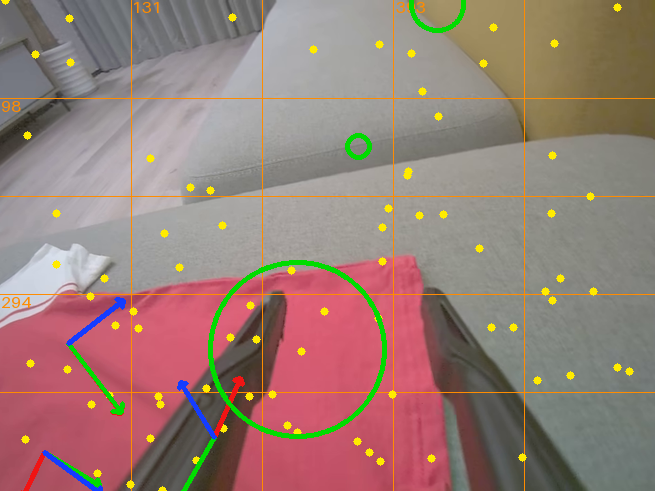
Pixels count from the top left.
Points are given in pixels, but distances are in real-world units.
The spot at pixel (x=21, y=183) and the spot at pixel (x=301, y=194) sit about 201.3 cm from each other.
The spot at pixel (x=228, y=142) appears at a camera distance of 55.8 cm.
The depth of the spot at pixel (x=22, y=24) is 260.4 cm.
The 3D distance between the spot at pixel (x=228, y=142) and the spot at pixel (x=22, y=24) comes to 328.7 cm.
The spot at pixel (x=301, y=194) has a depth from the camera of 36.0 cm.
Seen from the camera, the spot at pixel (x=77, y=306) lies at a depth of 27.9 cm.
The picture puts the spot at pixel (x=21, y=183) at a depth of 170.9 cm.
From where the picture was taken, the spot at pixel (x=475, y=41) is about 67.1 cm away.
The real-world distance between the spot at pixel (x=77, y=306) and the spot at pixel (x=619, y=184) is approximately 46.3 cm.
